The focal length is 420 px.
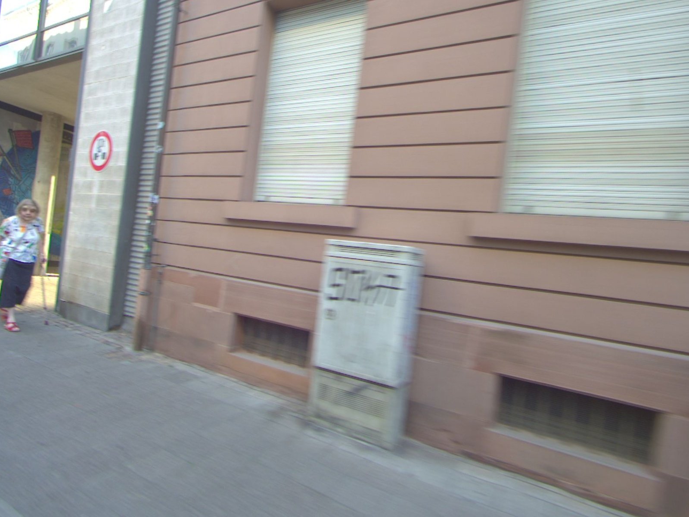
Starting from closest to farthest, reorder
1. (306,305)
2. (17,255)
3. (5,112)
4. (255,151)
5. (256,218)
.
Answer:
(306,305)
(256,218)
(255,151)
(17,255)
(5,112)

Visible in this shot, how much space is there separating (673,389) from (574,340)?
0.59m

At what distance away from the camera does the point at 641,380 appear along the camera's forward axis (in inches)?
112

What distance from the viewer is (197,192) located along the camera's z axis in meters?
5.03

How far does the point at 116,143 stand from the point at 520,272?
5.51 metres

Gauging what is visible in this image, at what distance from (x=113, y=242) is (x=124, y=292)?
27.4 inches

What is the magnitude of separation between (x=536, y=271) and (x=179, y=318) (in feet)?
12.7

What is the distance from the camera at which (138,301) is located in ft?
17.5

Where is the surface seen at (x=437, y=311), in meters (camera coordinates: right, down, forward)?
(0.77, 0.42, 3.55)

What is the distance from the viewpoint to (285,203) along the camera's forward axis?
4664mm

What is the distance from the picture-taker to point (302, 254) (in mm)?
4242

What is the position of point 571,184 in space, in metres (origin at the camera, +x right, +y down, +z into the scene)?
(1.74, -0.55, 3.36)

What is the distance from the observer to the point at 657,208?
312cm

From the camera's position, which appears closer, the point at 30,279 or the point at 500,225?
the point at 500,225

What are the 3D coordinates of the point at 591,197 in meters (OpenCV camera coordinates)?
(1.87, -0.44, 3.33)

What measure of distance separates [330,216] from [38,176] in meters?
10.6

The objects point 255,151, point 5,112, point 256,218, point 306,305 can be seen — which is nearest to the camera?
point 306,305

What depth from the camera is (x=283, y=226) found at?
4.37 meters

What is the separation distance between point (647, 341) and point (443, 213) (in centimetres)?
164

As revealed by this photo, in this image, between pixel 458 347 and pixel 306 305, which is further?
pixel 306 305

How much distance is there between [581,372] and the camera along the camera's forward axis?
300 cm

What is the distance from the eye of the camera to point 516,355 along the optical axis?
10.5 ft

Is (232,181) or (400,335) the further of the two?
(232,181)
